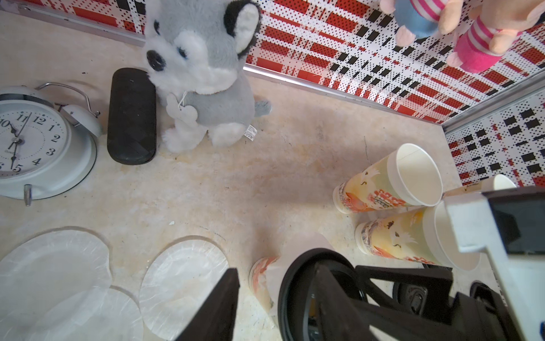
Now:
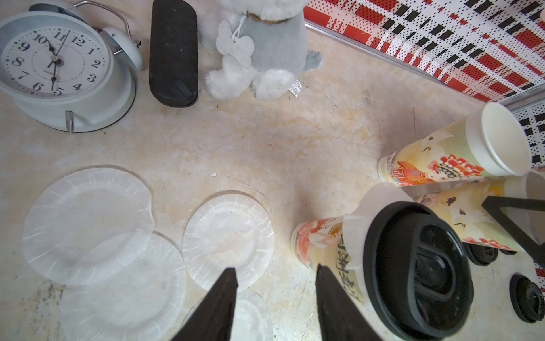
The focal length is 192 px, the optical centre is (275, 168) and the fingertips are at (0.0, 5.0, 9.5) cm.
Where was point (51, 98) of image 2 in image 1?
[9, 177]
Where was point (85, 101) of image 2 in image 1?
[44, 173]
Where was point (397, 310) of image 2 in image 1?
out of view
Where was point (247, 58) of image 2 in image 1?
[193, 121]
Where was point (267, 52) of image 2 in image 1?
[212, 114]
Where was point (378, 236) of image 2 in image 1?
[286, 284]
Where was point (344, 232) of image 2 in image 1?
[267, 281]
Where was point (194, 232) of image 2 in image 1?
[151, 282]
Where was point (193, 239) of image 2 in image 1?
[150, 289]
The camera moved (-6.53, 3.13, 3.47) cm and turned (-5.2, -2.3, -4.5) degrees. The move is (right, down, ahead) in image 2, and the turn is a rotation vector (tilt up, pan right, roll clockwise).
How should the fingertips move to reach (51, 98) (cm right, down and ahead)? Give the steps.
Match in image 1: (9, 177)
Lens distortion: small, but non-square pixels can throw off triangulation
Estimated depth ≈ 19.0 cm
Right of the camera ≈ -22.3 cm
Down from the camera ≈ -6.5 cm
Offset = (right, down, depth) - fingertips = (-22.3, -6.5, 19.0) - (0.0, 5.0, 9.5) = (-22.3, -11.5, 9.5) cm
Between the fingers? no
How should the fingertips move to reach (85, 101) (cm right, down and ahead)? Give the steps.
Match in image 1: (44, 173)
Lens distortion: small, but non-square pixels can throw off triangulation
Estimated depth ≈ 20.6 cm
Right of the camera ≈ -20.4 cm
Down from the camera ≈ -6.8 cm
Offset = (right, down, depth) - fingertips = (-20.4, -6.8, 20.6) - (0.0, 5.0, 9.5) = (-20.4, -11.8, 11.1) cm
Between the fingers? no
